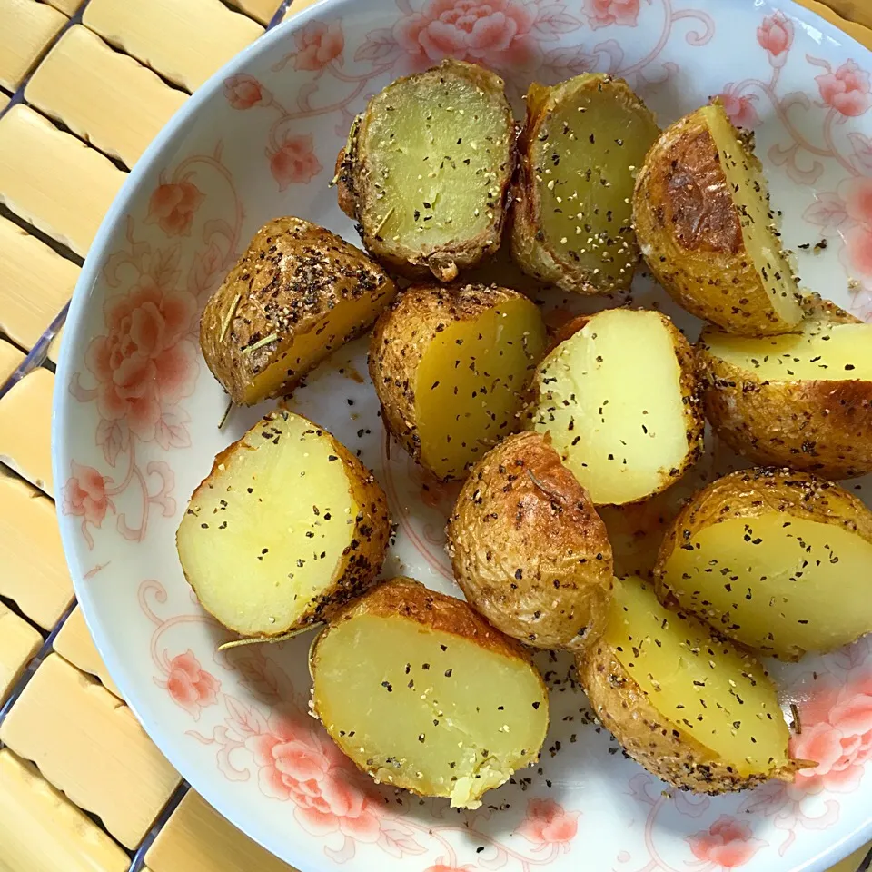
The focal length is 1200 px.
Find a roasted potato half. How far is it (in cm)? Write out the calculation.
Position in the image: (428, 694)
Edges: (326, 629), (533, 761)
Apparent size = √((533 − 326)² + (761 − 629)²) = 246 px
Actual size ≈ 4.8 cm
Distance from the camera = focal length × actual size ÷ apparent size = 1200 × 4.8 ÷ 246 = 23.4 cm
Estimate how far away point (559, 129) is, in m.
0.24
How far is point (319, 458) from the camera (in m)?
0.24
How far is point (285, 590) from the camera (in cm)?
23.7
